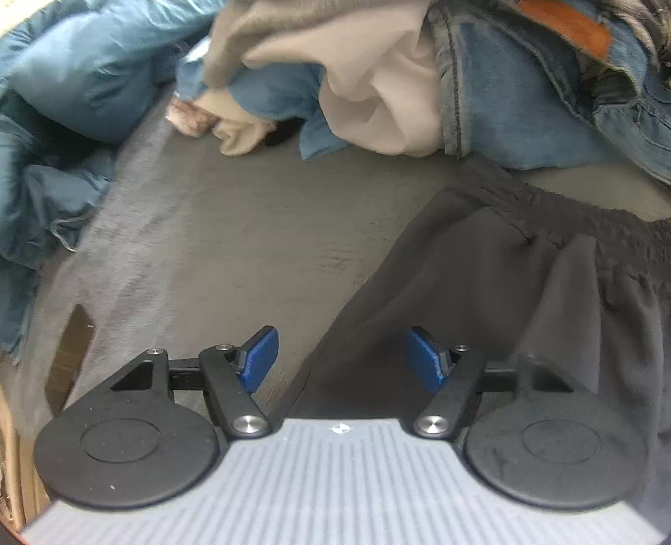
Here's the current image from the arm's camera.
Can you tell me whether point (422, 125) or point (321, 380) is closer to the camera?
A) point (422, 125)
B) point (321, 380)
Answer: B)
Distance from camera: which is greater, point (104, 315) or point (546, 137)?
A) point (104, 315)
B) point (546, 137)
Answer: A)
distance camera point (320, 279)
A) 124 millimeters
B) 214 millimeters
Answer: B)
